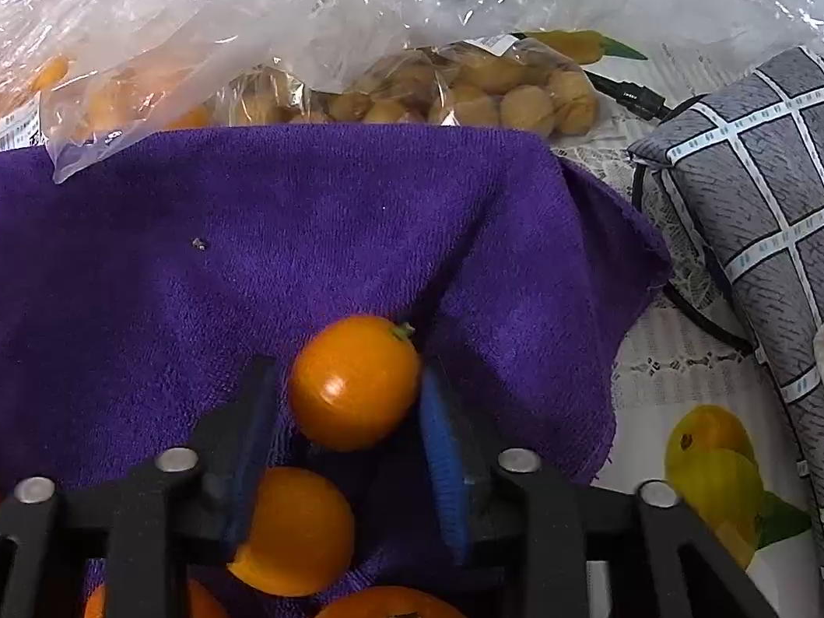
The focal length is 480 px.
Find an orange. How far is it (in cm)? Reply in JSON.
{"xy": [352, 384], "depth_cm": 10.3}
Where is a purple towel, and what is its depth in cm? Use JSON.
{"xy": [85, 317], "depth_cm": 16.0}
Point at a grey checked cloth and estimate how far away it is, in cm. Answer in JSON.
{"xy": [746, 166], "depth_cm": 11.8}
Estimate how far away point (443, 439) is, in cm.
8.5
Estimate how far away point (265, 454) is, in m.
0.091
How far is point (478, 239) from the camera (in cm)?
13.7
